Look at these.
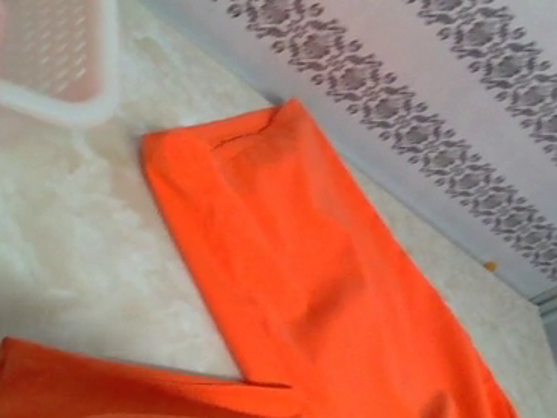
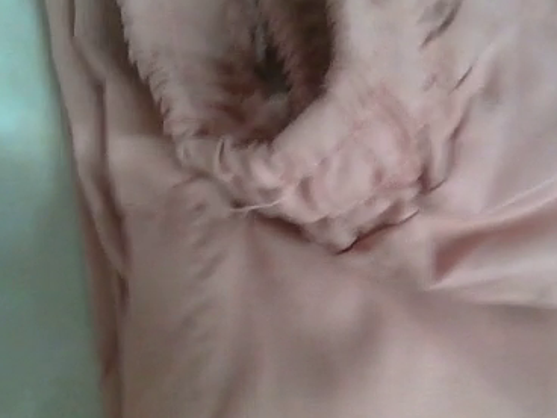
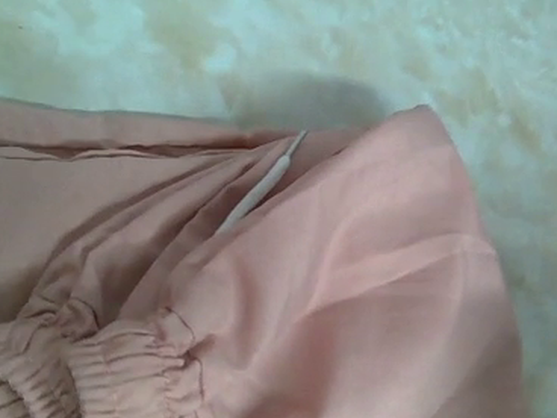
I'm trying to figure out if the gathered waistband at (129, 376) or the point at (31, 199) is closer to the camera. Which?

the gathered waistband at (129, 376)

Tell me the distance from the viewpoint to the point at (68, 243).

0.234 m

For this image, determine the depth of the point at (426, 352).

0.250 m

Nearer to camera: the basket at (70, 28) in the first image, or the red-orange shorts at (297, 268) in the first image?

the basket

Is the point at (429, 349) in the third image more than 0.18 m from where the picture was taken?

yes

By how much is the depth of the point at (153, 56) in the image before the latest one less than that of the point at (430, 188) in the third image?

0.161 m

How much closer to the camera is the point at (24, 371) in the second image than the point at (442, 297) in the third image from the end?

0.601 m

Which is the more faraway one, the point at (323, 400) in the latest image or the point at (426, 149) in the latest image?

the point at (426, 149) in the latest image

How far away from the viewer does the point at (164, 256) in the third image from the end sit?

0.426 m

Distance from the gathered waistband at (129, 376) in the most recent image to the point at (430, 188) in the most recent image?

0.166 m

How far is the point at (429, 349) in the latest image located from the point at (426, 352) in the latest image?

0.002 m

